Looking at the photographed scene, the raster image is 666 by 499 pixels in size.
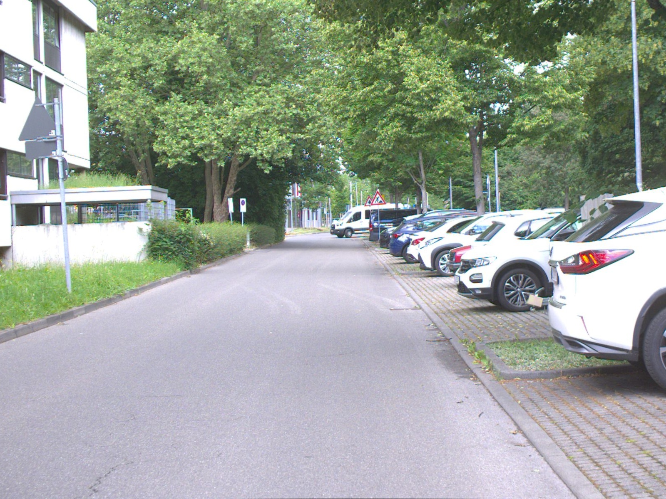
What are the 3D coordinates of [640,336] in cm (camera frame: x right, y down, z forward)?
(237, 67, 1098)

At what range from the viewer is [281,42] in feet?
239

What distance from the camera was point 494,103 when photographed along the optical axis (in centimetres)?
3700

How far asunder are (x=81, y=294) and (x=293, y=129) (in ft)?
157

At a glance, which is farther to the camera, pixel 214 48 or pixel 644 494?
pixel 214 48

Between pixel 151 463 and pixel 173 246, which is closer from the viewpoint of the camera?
pixel 151 463

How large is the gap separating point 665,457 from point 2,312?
12.4m

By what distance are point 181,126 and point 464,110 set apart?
120 ft

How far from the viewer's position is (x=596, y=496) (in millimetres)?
7892

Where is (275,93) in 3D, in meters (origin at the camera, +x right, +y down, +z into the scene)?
(-2.87, -7.76, 71.33)

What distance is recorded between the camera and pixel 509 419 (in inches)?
442

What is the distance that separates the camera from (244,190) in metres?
77.5

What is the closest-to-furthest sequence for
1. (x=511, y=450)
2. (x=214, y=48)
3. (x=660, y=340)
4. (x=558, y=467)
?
1. (x=558, y=467)
2. (x=511, y=450)
3. (x=660, y=340)
4. (x=214, y=48)

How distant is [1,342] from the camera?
1743cm

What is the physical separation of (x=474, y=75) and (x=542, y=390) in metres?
25.1

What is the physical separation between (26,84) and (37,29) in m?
2.52

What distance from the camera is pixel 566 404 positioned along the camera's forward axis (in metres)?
11.5

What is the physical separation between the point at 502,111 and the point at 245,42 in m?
36.9

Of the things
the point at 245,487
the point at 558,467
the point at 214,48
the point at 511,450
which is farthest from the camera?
the point at 214,48

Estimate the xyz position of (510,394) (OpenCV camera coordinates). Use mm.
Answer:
(1541, 1252, 12375)

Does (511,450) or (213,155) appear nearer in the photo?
(511,450)

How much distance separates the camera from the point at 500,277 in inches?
837

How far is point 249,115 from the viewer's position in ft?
229
